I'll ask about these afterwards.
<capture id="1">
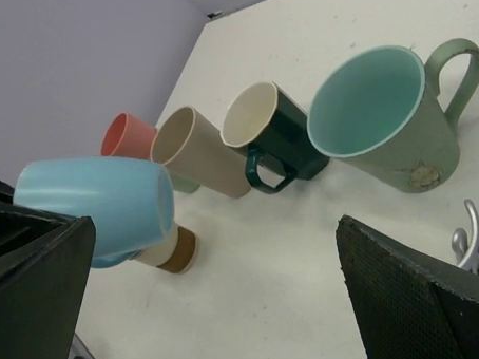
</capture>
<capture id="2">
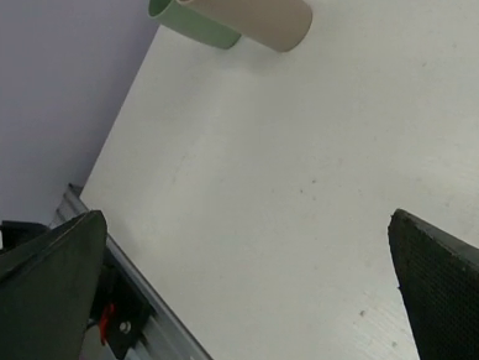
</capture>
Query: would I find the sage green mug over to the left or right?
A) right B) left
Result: B
